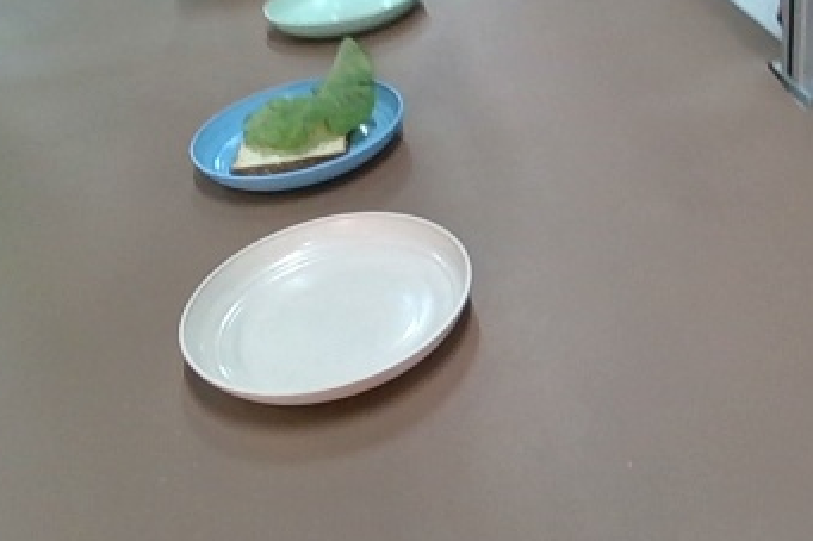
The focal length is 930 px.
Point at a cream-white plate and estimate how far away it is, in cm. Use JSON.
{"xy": [332, 306], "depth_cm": 63.5}
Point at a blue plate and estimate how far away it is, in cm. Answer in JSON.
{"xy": [215, 148], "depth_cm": 84.4}
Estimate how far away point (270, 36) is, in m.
1.122
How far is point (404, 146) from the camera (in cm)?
83.7
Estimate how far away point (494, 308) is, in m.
0.619
